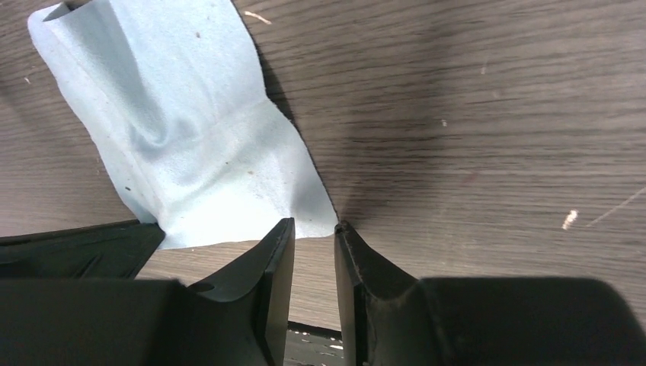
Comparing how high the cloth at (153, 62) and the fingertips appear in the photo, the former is higher.
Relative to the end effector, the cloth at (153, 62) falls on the left.
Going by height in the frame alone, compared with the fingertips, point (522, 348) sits lower.
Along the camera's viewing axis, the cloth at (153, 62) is 5.2 inches out.
